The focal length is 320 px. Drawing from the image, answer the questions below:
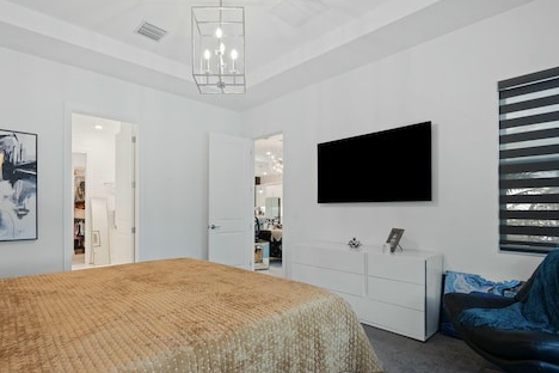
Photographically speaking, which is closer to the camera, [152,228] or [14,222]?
[14,222]

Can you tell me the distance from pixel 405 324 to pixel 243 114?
153 inches

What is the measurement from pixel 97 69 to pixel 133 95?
492 mm

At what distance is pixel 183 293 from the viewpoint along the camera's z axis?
66.8 inches

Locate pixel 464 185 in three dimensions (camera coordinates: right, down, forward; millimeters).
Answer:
(1653, 4, 3023)

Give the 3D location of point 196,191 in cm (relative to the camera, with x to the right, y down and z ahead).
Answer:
(-122, 9, 466)

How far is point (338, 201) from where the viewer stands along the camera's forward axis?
12.9 feet

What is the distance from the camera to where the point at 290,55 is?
3.82m

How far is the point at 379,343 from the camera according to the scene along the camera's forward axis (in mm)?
2751

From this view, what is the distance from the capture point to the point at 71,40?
10.2 ft

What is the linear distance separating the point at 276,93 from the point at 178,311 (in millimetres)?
3723

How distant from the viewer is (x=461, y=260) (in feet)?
9.78

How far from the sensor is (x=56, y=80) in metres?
3.46

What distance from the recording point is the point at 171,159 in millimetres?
4417

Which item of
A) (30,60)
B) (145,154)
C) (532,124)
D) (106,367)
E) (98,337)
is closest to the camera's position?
(106,367)

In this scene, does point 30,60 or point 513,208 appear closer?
point 513,208

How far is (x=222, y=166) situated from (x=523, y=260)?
141 inches

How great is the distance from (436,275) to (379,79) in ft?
6.95

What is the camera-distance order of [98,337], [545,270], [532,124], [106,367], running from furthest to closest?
[532,124] → [545,270] → [98,337] → [106,367]

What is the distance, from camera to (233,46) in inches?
143

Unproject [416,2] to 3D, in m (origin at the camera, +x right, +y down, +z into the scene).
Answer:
(1.11, -1.49, 2.81)

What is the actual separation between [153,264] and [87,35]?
244 centimetres

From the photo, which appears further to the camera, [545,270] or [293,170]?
[293,170]
